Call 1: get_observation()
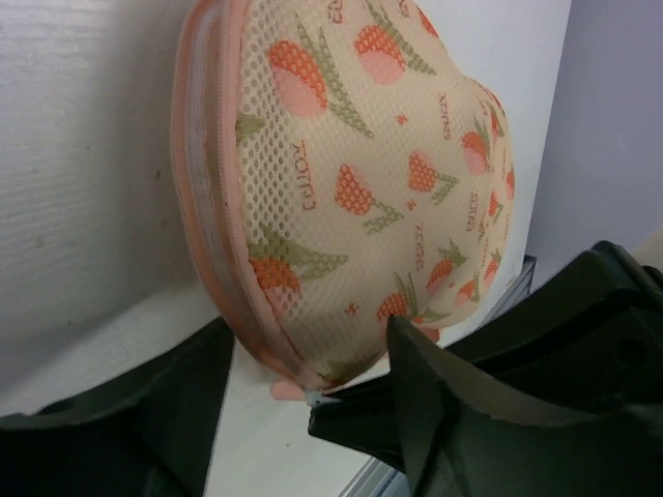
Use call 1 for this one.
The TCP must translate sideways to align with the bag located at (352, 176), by 13mm to the right.
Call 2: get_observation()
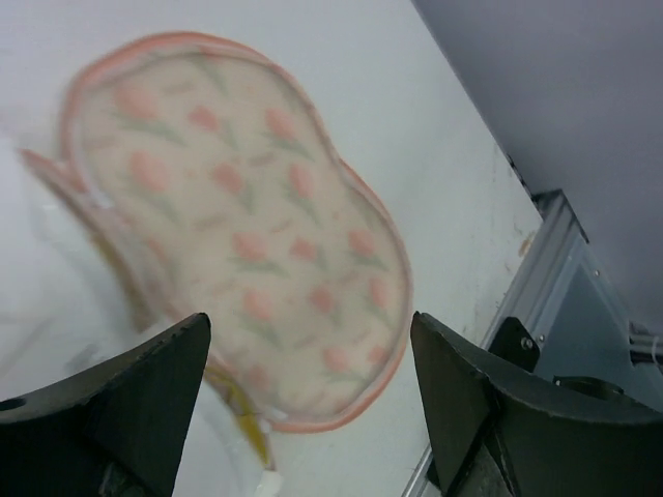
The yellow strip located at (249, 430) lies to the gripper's left.
